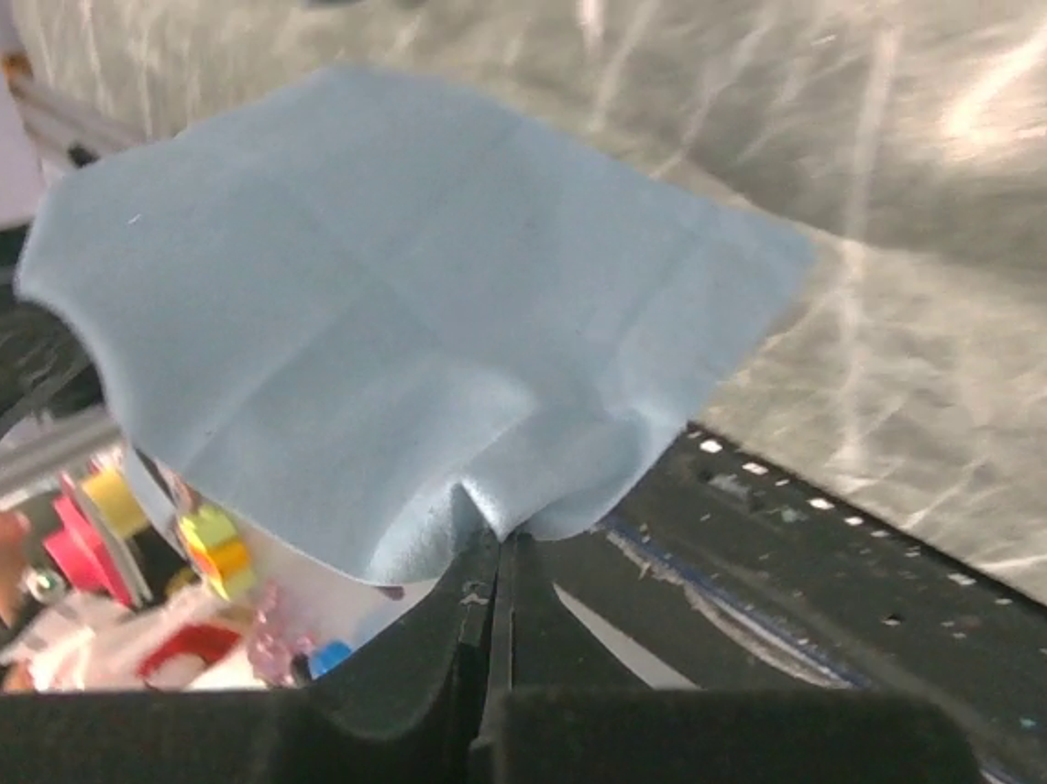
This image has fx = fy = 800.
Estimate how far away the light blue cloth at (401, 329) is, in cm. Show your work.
True size: about 12.2 cm
Edges: (61, 185), (667, 442)
Size in pixels = sqrt((667 - 61)^2 + (442 - 185)^2) = 658 px
Depth = focal length * true size / size in pixels = 800 * 12.2 / 658 = 14.8 cm
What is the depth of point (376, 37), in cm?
27.8
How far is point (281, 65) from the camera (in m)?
0.33
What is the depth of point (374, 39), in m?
0.28
